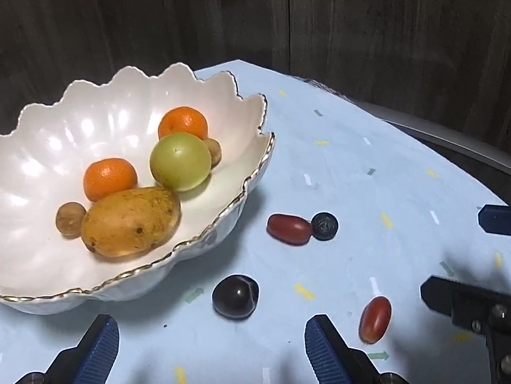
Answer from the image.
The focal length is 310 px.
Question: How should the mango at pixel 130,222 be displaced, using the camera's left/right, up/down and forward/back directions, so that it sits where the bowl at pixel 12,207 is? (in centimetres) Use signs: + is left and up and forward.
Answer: 13.8, 1.9, 5.7

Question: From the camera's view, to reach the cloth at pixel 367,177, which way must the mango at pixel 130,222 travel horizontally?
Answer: right

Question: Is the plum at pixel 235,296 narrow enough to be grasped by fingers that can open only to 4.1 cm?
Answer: yes

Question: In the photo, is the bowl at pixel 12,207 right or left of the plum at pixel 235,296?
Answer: left

